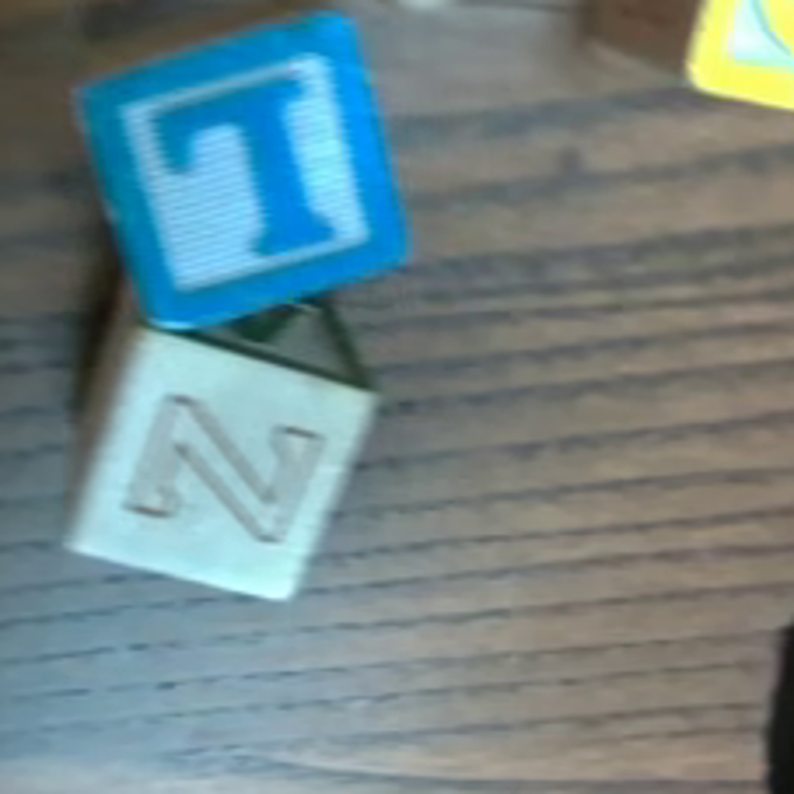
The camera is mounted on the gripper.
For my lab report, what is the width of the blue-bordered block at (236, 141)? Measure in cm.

around 3.0 centimetres

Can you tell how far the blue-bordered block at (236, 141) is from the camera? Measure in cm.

around 12.1 centimetres

